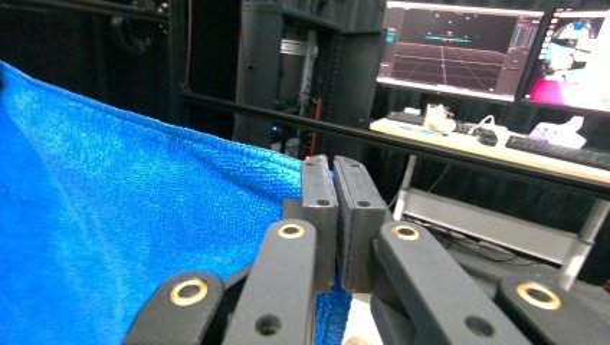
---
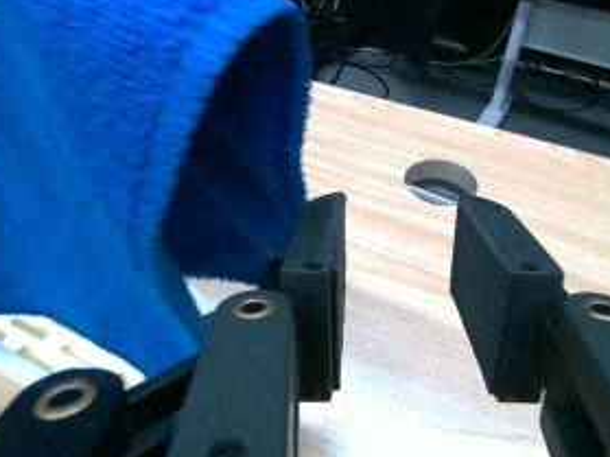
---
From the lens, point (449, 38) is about 1.8 metres away.
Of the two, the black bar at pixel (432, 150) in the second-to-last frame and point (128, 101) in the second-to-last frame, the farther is point (128, 101) in the second-to-last frame.
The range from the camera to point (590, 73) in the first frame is 1.1 metres.
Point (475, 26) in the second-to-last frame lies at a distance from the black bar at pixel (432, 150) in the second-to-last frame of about 0.7 metres.
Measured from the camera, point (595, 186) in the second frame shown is 0.3 metres away.
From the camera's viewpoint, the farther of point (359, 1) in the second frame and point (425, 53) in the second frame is point (359, 1) in the second frame.
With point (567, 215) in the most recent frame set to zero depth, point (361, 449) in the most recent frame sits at -0.1 metres.
